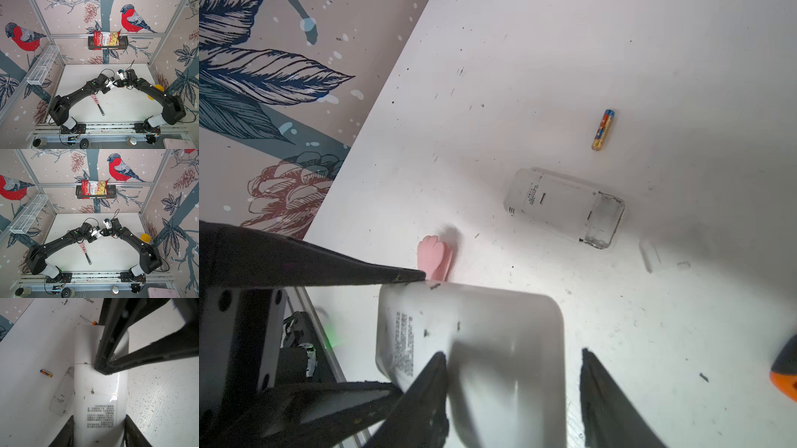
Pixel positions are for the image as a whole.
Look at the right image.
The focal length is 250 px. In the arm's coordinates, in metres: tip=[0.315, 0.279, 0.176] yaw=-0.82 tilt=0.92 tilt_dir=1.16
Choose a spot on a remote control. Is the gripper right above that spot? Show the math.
Remote control: pixel (487, 317)
Going straight down, the gripper lands at: (512, 364)
Error right in the image ≈ -0.001 m
Error up in the image ≈ 0.016 m
Image right, in the arm's axes = (cos(yaw), sin(yaw)) = (cos(-0.82), sin(-0.82)) = (0.682, -0.731)
Image up, in the arm's axes = (-sin(yaw), cos(yaw)) = (0.731, 0.682)
Move = error right × image right + error up × image up = -0.001 × (0.682, -0.731) + 0.016 × (0.731, 0.682) = (0.011, 0.012) m
New position = tip + move = (0.315, 0.279) + (0.011, 0.012) = (0.326, 0.291) m
Length of the move = √(0.011² + 0.012²) = 0.016 m
Lined up (within 0.02 m)? 0.016 < 0.02, so yes
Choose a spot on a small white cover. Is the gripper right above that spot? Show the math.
Small white cover: pixel (650, 256)
Going straight down, the gripper lands at: (512, 364)
Error right in the image ≈ 0.055 m
Error up in the image ≈ 0.063 m
Image right, in the arm's axes = (cos(yaw), sin(yaw)) = (cos(-0.82), sin(-0.82)) = (0.682, -0.731)
Image up, in the arm's axes = (-sin(yaw), cos(yaw)) = (0.731, 0.682)
Move = error right × image right + error up × image up = 0.055 × (0.682, -0.731) + 0.063 × (0.731, 0.682) = (0.084, 0.003) m
New position = tip + move = (0.315, 0.279) + (0.084, 0.003) = (0.399, 0.282) m
Length of the move = √(0.084² + 0.003²) = 0.084 m
Lined up (within 0.02 m)? 0.084 ≥ 0.02, so no
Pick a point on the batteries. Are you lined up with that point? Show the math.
Batteries: pixel (603, 130)
Going straight down, the gripper lands at: (512, 364)
Error right in the image ≈ 0.033 m
Error up in the image ≈ 0.192 m
Image right, in the arm's axes = (cos(yaw), sin(yaw)) = (cos(-0.82), sin(-0.82)) = (0.682, -0.731)
Image up, in the arm's axes = (-sin(yaw), cos(yaw)) = (0.731, 0.682)
Move = error right × image right + error up × image up = 0.033 × (0.682, -0.731) + 0.192 × (0.731, 0.682) = (0.163, 0.107) m
New position = tip + move = (0.315, 0.279) + (0.163, 0.107) = (0.478, 0.386) m
Length of the move = √(0.163² + 0.107²) = 0.195 m
Lined up (within 0.02 m)? 0.195 ≥ 0.02, so no
